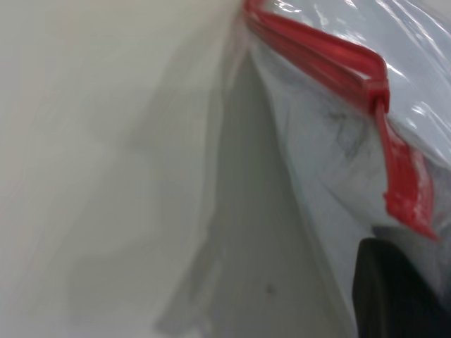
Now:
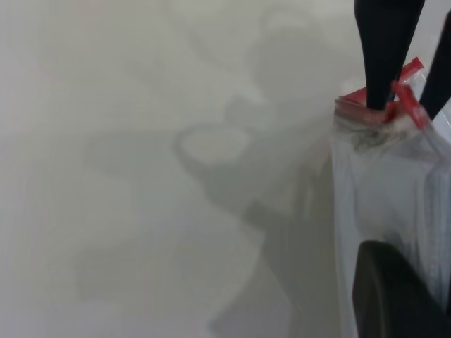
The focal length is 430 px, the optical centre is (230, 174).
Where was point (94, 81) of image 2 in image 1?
out of view
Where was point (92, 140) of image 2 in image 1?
out of view
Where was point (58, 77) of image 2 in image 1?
out of view
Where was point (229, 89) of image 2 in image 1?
out of view
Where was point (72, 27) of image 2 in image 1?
out of view
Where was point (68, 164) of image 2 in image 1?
out of view
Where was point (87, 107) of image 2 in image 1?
out of view
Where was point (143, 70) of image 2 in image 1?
out of view
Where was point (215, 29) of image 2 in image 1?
out of view
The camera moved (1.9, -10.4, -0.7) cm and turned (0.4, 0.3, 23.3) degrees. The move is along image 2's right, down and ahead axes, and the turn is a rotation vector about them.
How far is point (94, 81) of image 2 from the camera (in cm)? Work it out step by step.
Same point in image 1: out of view, so can't triangulate
Depth ≈ 30.0 cm
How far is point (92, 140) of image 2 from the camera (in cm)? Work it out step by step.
Same point in image 1: out of view, so can't triangulate
Depth ≈ 28.1 cm
